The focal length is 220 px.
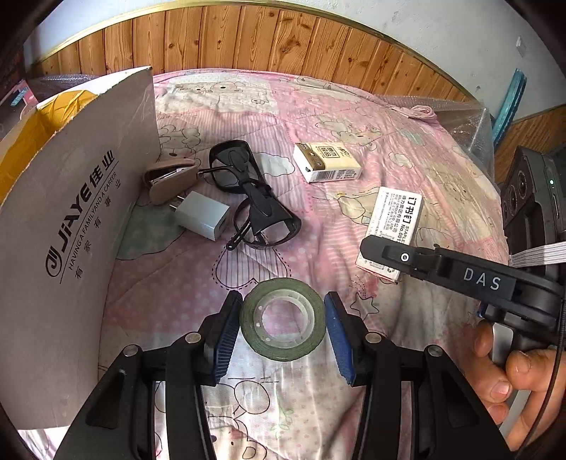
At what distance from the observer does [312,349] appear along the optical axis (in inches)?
4.35

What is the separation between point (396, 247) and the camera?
0.133 metres

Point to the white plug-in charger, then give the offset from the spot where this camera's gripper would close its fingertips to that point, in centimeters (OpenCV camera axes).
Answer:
[203, 219], offset (-6.6, -5.2, 4.3)

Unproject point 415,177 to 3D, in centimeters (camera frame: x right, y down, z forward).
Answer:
(23.0, -10.9, 31.8)

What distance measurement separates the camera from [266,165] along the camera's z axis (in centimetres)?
25.0

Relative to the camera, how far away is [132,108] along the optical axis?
135mm

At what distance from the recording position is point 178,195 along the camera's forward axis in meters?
0.188

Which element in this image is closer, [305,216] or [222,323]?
[222,323]

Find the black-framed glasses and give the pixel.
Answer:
(253, 198)

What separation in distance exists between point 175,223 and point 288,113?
0.947ft

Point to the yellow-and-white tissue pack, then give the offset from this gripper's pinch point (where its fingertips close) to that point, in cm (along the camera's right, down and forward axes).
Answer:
[327, 161], offset (5.3, -12.7, 11.0)

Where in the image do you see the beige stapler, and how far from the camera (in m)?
(170, 179), 0.187 m

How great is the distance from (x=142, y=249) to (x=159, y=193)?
0.058m

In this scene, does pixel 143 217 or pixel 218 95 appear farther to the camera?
pixel 218 95

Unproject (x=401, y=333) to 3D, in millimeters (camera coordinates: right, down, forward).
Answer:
(110, 87, 167)

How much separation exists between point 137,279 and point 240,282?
0.294ft

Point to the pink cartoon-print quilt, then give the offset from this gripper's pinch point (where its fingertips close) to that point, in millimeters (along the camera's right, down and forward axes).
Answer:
[371,117], offset (216, -332, 304)

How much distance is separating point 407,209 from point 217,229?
0.501 ft

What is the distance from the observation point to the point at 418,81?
466mm

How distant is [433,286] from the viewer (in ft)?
0.664

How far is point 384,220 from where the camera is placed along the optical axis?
0.504 feet

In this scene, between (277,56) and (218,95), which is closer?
(218,95)
